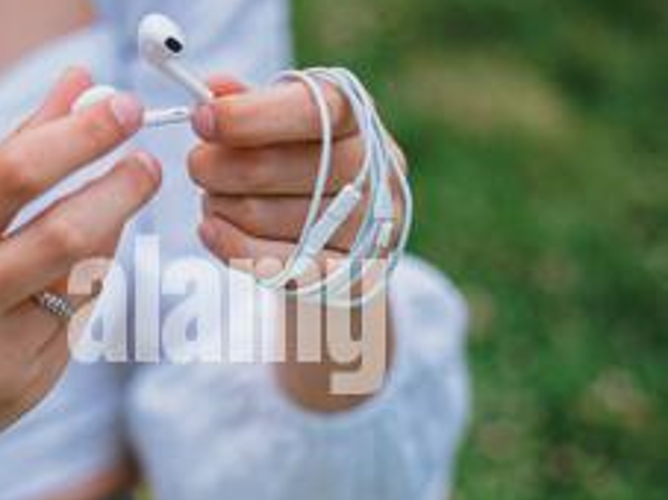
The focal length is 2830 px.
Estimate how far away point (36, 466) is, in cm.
142.4
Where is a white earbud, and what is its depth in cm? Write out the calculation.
Pixel: (169, 54)
Opposite edges: (142, 19), (201, 98)
Span in pixels = sqrt((201 - 142)^2 + (98 - 19)^2) = 99 px
Real span: about 3.7 cm
Depth = focal length * real span / span in pixels = 2830 * 3.7 / 99 = 105.8 cm
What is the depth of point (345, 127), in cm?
109.5
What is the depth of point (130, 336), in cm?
143.0
